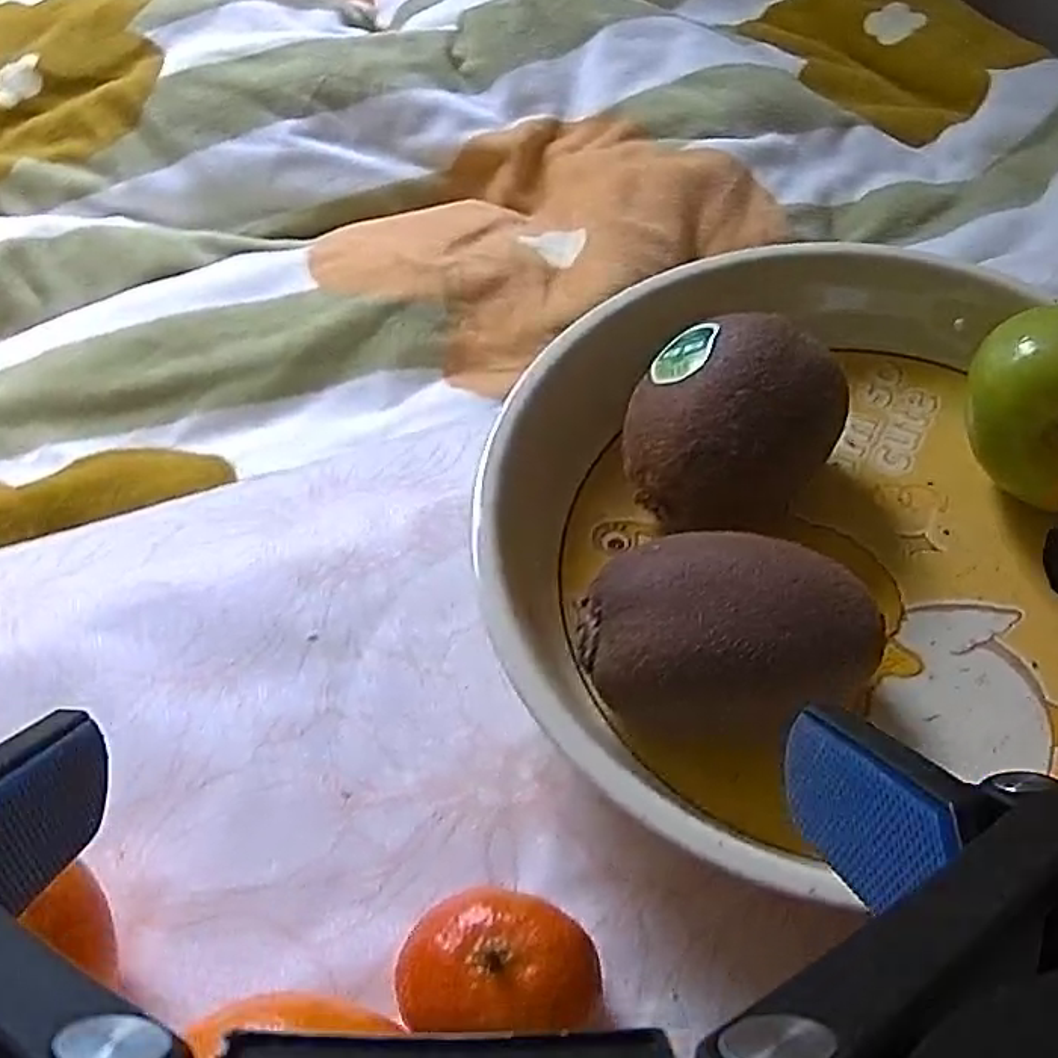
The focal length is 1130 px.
Which way in the image should the kiwi be dragged so it ends up nearer the tangerine seen at <498, 963>, right or left?
left
If this photo were flipped horizontally, which side of the kiwi would the tangerine seen at <498, 963> appear on, right or left?
right
